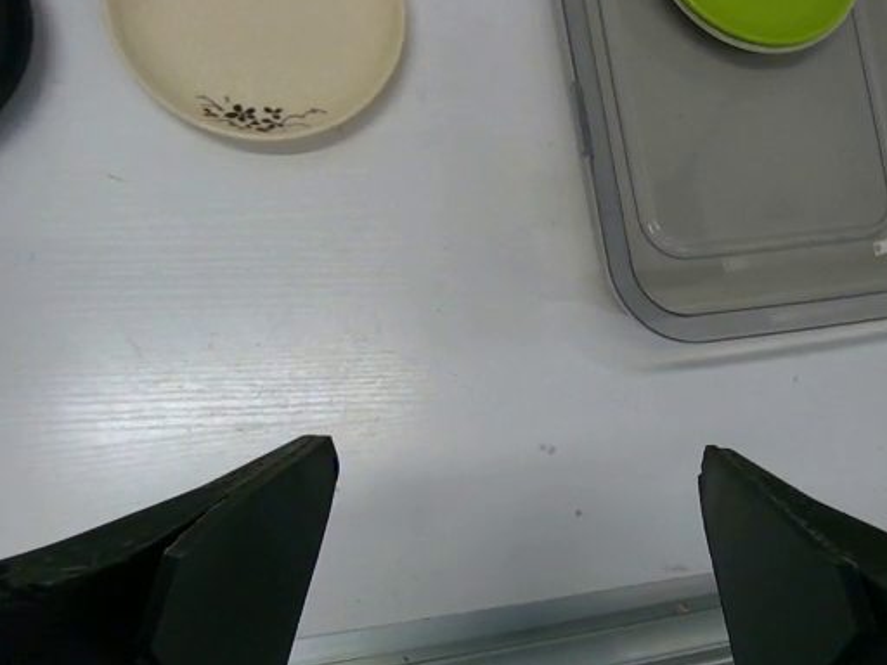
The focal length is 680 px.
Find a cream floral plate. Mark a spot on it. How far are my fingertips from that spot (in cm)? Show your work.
Where the fingertips would meet: at (512, 456), depth ≈ 14.9 cm
Cream floral plate: at (257, 49), depth ≈ 36.4 cm
Forward = object depth - fingertip depth = 36.4 - 14.9 = 21.5 cm
Right of the fingertips ≈ -14.7 cm
Down from the fingertips ≈ -19.6 cm
Straight-line distance = √(forward² + right² + down²) = √(21.5² + (-14.7)² + (-19.6)²) = 32.6 cm
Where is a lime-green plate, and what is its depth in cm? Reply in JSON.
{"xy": [770, 6], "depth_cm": 42.1}
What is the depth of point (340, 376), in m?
0.361
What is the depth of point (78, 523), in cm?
32.8
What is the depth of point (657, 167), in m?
0.413
